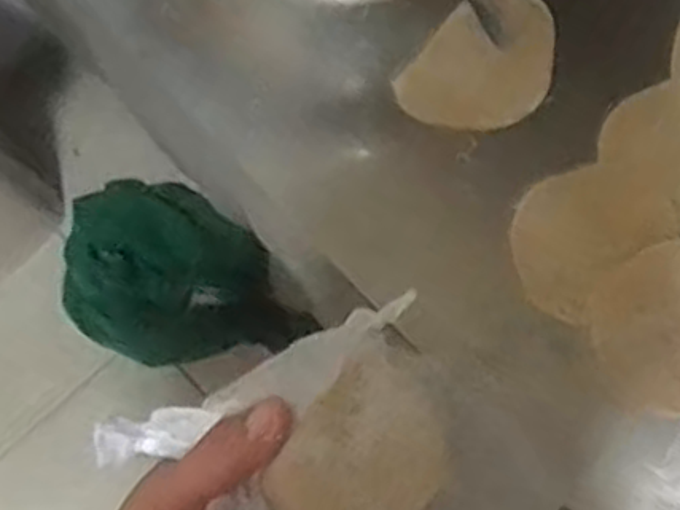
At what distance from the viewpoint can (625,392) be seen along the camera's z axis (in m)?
0.49

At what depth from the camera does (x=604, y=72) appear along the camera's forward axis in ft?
1.71

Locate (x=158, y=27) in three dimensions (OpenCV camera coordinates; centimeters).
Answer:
(-9.3, -11.8, 53.5)

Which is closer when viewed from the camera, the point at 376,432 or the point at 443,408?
the point at 376,432

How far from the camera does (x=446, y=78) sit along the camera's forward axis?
523mm

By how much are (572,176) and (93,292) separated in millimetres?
976

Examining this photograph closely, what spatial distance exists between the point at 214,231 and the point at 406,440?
881 millimetres

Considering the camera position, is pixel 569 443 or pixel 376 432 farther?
pixel 569 443

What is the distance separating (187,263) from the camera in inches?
51.81

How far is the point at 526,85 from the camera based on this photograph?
1.703 feet

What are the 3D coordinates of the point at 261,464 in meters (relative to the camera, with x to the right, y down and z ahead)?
(-0.030, 0.082, 0.406)

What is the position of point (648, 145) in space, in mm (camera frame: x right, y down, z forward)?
(162, -57, 510)

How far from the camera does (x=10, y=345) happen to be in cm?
138.5

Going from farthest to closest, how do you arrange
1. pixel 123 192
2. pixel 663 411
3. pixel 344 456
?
pixel 123 192 → pixel 663 411 → pixel 344 456

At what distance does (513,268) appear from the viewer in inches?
19.87

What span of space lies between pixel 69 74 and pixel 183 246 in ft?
0.91

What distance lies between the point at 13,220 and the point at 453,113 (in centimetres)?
97.6

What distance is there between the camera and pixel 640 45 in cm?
52.2

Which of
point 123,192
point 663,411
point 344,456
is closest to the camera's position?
point 344,456

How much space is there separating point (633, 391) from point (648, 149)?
12.7cm

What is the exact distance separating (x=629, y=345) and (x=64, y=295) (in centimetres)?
102.2

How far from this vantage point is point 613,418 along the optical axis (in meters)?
0.49
